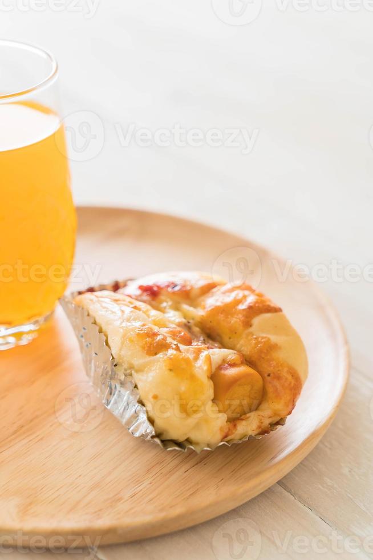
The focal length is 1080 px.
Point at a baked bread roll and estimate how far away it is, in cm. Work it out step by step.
Pixel: (203, 354)
Edges: (86, 292), (294, 404)
Apparent size = sqrt((294 - 86)**2 + (404 - 292)**2) = 236 px
Real size ~ 8.4 cm
Distance from the camera = focal length * real size / apparent size = 1080 * 8.4 / 236 = 38.4 cm
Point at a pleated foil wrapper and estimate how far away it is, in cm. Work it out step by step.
Pixel: (116, 378)
Edges: (60, 299), (198, 452)
Apparent size = sqrt((198 - 60)**2 + (452 - 299)**2) = 206 px
Real size ~ 7.6 cm
Distance from the camera = focal length * real size / apparent size = 1080 * 7.6 / 206 = 39.8 cm
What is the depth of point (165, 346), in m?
0.380
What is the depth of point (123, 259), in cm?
50.8
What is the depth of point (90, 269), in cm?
49.7
